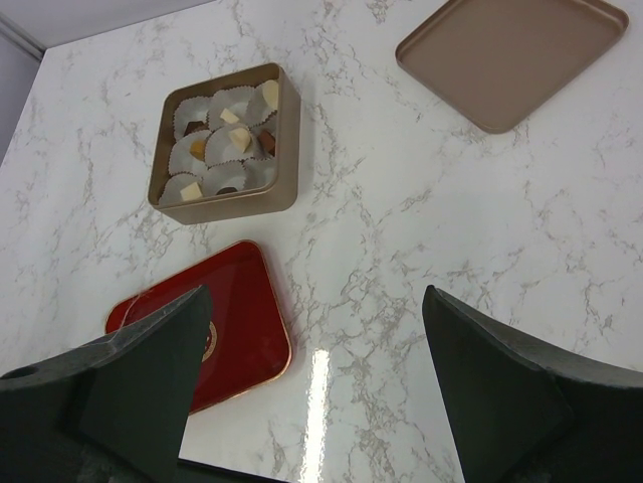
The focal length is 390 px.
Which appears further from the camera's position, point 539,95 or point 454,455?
point 539,95

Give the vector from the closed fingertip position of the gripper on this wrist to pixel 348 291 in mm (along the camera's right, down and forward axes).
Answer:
(33, 32, 277)

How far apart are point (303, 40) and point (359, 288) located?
38.3 cm

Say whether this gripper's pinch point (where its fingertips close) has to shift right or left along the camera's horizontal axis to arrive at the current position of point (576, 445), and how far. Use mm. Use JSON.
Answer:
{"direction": "right", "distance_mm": 43}

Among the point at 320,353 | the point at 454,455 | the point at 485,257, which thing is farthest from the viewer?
the point at 320,353

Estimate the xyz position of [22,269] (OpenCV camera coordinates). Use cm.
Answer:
(-48.1, 4.3, 62.9)

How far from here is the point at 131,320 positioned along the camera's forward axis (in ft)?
1.692

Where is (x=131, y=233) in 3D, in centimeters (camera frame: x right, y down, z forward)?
(-27.5, -1.3, 56.9)

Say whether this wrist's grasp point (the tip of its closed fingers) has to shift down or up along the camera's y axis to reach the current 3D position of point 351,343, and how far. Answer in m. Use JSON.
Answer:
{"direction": "down", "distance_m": 0.084}

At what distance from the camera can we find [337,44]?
549 millimetres

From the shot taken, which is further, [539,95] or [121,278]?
[121,278]

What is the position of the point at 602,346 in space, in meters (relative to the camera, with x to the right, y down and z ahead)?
(0.240, 0.088, 0.330)

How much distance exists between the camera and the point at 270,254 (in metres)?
0.475

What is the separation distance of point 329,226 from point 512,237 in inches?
7.68

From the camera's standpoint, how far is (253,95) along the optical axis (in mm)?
534

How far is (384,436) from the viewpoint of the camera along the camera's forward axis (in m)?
0.368

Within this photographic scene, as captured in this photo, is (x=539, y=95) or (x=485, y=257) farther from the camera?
(x=539, y=95)

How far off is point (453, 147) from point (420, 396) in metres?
0.266

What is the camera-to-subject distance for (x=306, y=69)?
1.815ft

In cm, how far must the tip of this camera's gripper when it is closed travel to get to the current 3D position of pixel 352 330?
27.3

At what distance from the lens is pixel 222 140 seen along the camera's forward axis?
20.82 inches

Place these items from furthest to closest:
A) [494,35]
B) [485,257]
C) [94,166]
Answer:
1. [94,166]
2. [494,35]
3. [485,257]

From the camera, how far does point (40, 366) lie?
0.259 ft

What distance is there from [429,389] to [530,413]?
0.319 metres

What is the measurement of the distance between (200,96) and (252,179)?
6.58 inches

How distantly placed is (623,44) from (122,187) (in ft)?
2.194

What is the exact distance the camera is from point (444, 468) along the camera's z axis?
34.2 cm
